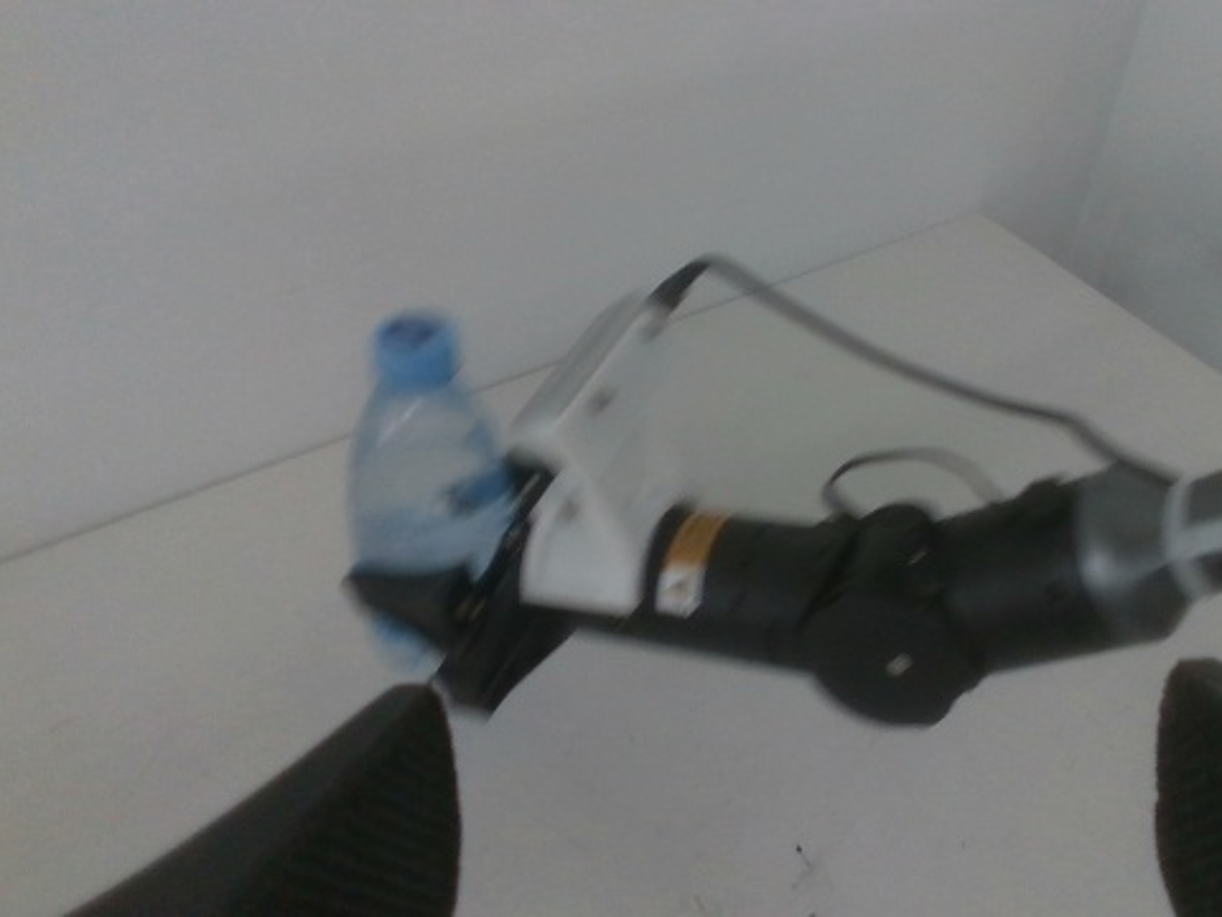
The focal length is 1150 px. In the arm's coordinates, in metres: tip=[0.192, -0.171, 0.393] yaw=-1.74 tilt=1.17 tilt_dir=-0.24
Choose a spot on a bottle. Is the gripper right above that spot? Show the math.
Bottle: pixel (423, 462)
Where the gripper would land: below the picture
Gap right in the picture ≈ -0.103 m
Gap up in the picture ≈ 0.241 m
Picture right, in the arm's axes = (cos(yaw), sin(yaw)) = (cos(-1.74), sin(-1.74)) = (-0.168, -0.986)
Picture up, in the arm's axes = (-sin(yaw), cos(yaw)) = (0.986, -0.168)
Move = gap right × picture right + gap up × picture up = -0.103 × (-0.168, -0.986) + 0.241 × (0.986, -0.168) = (0.255, 0.061) m
New position = tip + move = (0.192, -0.171) + (0.255, 0.061) = (0.447, -0.110) m
Length of the move = √(0.255² + 0.061²) = 0.262 m
Lined up (within 0.02 m)? 0.262 ≥ 0.02, so no
